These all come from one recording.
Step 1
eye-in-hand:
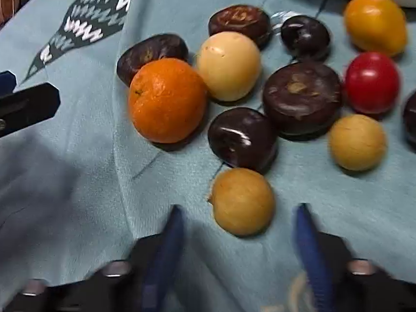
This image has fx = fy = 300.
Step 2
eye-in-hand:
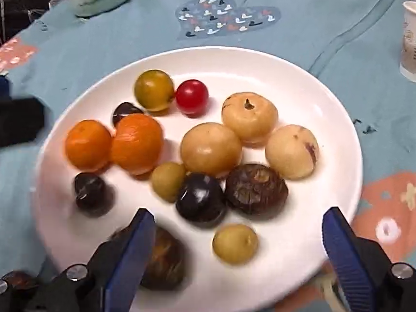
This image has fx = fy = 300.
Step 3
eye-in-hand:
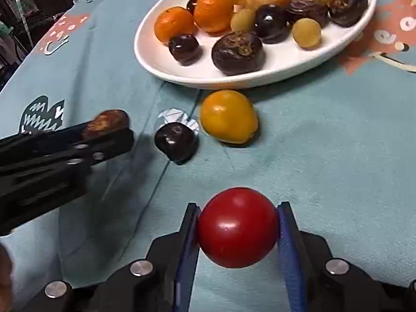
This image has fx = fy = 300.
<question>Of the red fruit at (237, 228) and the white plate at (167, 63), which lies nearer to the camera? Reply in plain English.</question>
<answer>The red fruit is in front.</answer>
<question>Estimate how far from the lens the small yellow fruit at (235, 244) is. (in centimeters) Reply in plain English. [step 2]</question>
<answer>It's roughly 16.4 centimetres from the lens.</answer>
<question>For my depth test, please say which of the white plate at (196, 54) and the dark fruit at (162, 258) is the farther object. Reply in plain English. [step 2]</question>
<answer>That's the white plate.</answer>
